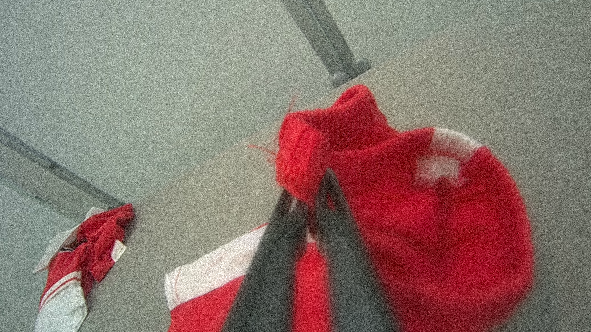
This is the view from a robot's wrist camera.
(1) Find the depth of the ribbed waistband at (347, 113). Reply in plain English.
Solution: The ribbed waistband at (347, 113) sits about 14.2 cm away.
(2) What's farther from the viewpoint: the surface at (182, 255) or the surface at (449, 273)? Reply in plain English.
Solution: Probably the surface at (182, 255).
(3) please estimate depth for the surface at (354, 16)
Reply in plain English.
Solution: That's 54.8 cm.
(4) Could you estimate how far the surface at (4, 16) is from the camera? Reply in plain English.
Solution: That's 55.9 cm.
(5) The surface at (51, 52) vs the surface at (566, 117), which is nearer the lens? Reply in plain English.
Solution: It looks like the surface at (566, 117) is nearer.
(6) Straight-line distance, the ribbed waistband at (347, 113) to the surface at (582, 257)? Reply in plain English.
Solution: Around 12.6 cm, point to point.
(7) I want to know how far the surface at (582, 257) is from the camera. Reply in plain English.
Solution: The depth is 12.2 cm.
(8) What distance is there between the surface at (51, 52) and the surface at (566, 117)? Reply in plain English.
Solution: It's about 88.0 cm.
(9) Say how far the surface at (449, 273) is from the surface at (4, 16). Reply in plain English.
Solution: Approximately 88.9 cm.
